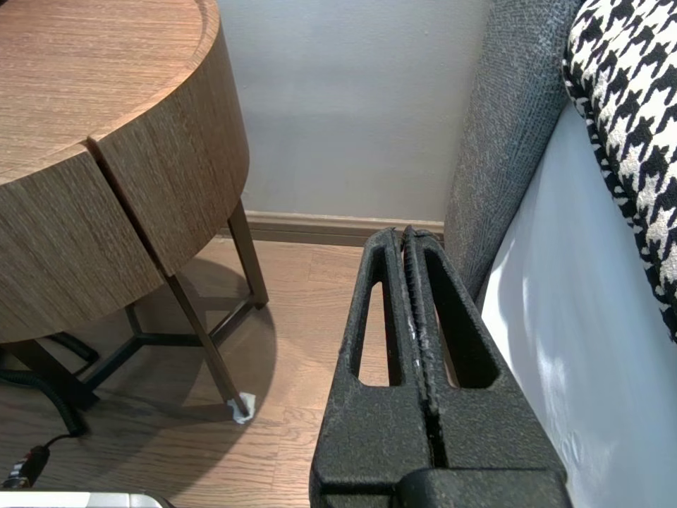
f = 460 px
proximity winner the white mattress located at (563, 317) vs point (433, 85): the white mattress located at (563, 317)
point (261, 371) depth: 31.0 inches
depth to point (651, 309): 8.3 inches
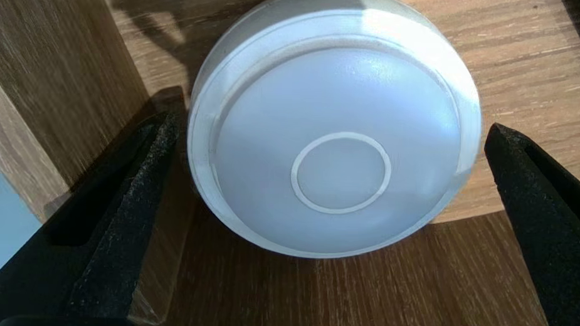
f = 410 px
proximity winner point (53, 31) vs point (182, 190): point (53, 31)
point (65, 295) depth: 2.6 inches
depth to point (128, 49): 5.5 inches
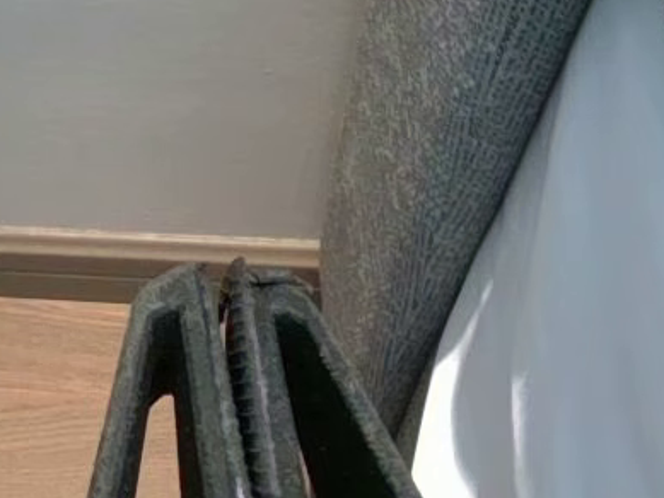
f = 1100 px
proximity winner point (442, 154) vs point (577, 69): point (577, 69)
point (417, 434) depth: 21.2 inches
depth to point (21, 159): 32.2 inches
